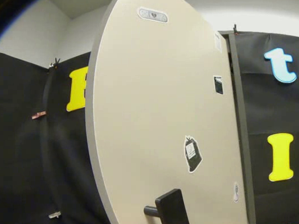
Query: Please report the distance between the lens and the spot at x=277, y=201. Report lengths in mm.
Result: approx. 772 millimeters
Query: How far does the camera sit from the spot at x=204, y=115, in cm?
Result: approx. 28.3 centimeters
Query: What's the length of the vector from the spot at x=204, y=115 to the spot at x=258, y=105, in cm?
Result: approx. 80.4 centimeters
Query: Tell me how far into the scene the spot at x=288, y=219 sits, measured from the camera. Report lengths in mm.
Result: approx. 720 millimeters
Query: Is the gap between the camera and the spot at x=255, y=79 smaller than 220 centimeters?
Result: yes
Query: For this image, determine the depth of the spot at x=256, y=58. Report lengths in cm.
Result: approx. 96.1 centimeters
